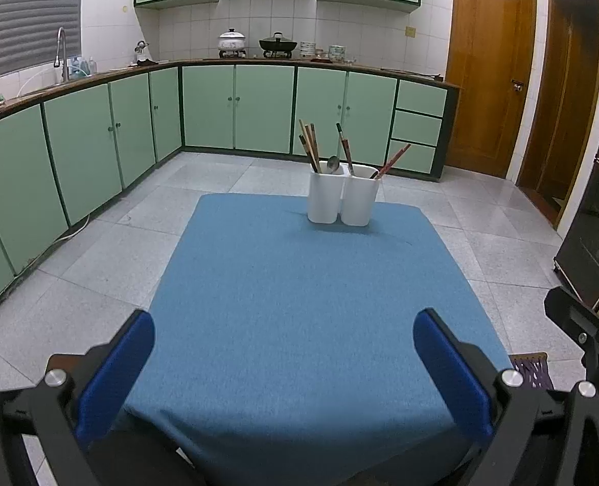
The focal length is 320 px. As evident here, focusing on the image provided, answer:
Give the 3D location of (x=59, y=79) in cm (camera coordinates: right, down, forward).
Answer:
(-160.1, -108.0, 142.4)

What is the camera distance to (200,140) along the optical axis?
7.996ft

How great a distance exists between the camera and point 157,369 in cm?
37.0

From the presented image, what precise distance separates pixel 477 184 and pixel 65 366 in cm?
297.8

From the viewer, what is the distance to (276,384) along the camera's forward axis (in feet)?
1.239

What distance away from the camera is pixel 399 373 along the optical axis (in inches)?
15.74

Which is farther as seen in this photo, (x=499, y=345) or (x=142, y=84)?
(x=142, y=84)

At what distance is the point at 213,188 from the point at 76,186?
0.872 m

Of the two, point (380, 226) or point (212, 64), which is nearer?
point (380, 226)

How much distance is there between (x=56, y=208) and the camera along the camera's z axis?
4.015ft

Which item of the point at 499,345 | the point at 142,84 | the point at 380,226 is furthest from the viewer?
the point at 142,84

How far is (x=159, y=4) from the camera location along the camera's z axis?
1966 mm

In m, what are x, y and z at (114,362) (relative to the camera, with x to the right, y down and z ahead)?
(-0.054, 0.036, 0.076)

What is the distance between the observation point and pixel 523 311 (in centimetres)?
119.1

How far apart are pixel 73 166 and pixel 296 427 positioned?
1.621 meters

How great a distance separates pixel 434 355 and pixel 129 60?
2.975 m

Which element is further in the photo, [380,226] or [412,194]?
[412,194]

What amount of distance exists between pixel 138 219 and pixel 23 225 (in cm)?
67.1

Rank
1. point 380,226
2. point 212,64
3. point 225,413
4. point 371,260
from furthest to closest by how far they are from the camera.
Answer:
point 212,64, point 380,226, point 371,260, point 225,413

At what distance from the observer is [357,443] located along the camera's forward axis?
327 millimetres

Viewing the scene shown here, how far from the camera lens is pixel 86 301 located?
41.48 inches

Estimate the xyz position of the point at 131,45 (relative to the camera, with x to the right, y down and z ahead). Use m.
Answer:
(-1.455, -1.719, 2.048)

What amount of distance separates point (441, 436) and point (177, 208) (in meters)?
1.703
